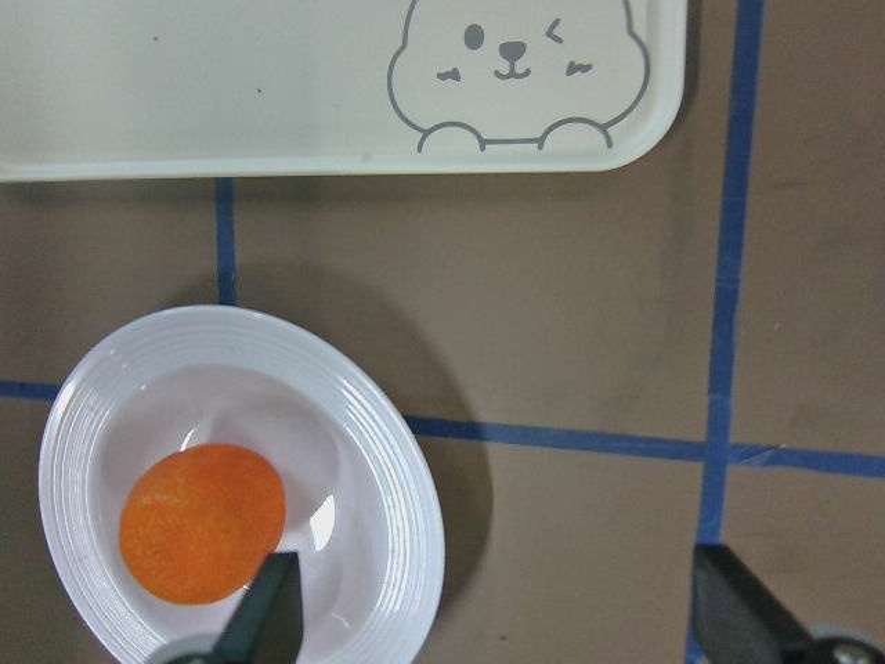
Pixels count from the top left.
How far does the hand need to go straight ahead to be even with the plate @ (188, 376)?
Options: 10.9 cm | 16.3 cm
16.3 cm

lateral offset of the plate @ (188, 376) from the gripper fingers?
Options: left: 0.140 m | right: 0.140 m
left: 0.140 m

